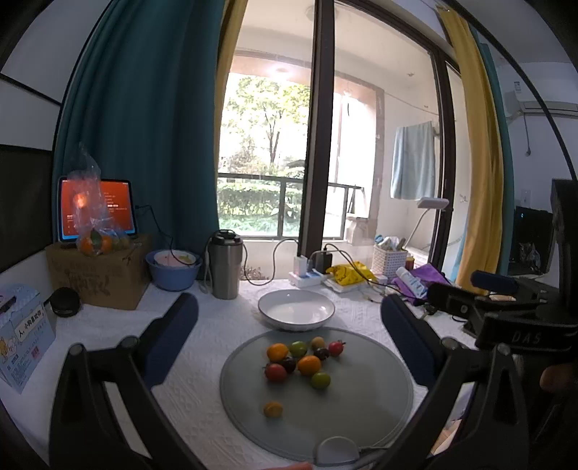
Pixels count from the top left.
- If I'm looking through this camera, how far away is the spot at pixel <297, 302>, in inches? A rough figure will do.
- The depth is 22in.
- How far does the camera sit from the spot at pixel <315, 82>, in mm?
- The spot at pixel <315, 82> sits about 688mm away.
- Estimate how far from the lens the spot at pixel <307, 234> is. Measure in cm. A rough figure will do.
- The camera is 78cm from the spot at pixel <307, 234>.
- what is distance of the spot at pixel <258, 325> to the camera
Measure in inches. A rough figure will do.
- Its depth is about 18in.
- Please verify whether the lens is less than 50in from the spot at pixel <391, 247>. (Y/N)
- Y.
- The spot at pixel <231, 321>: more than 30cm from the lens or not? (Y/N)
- Y.
